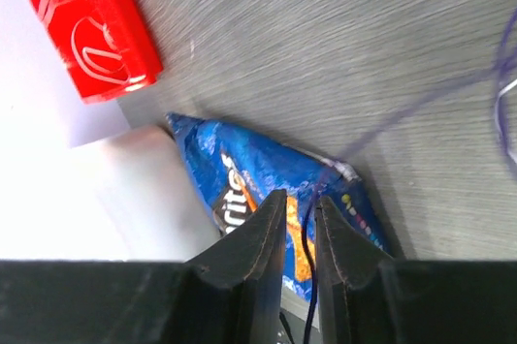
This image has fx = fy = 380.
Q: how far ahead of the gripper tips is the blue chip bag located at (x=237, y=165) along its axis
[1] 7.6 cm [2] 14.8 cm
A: [2]
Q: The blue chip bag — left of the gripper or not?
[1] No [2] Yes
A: [2]
